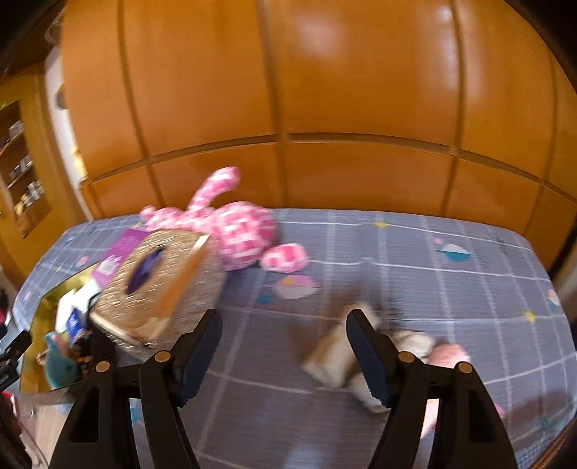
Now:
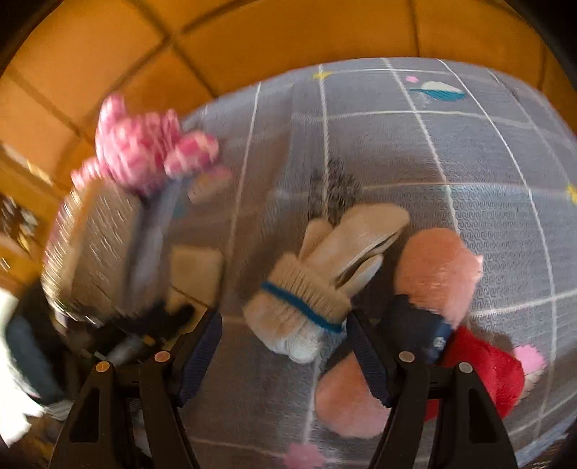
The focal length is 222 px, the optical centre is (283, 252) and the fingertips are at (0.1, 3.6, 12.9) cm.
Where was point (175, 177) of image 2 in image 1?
[264, 269]
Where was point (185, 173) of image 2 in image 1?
[276, 270]
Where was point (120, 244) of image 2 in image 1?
[205, 307]
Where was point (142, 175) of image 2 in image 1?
[246, 259]
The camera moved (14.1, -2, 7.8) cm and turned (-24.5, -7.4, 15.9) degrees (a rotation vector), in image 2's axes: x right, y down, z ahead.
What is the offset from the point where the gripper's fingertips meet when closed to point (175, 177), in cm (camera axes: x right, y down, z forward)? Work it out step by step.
Match in image 1: (264, 269)
Lens distortion: too large to triangulate
Depth ≈ 24.2 cm
Right of the camera ≈ -13.5 cm
Down from the camera ≈ -9.3 cm
Offset = (right, down, depth) - fingertips = (-13.5, -9.3, 24.2) - (0.1, 3.6, 12.9) = (-13.6, -12.9, 11.3) cm
Would the fingertips close on that exact spot? no
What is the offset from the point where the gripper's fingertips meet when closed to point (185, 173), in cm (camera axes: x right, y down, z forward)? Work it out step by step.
Match in image 1: (276, 270)
Lens distortion: too large to triangulate
Depth ≈ 24.1 cm
Right of the camera ≈ -12.0 cm
Down from the camera ≈ -9.6 cm
Offset = (right, down, depth) - fingertips = (-12.0, -9.6, 24.1) - (0.1, 3.6, 12.9) = (-12.1, -13.2, 11.2) cm
Would the fingertips close on that exact spot? no
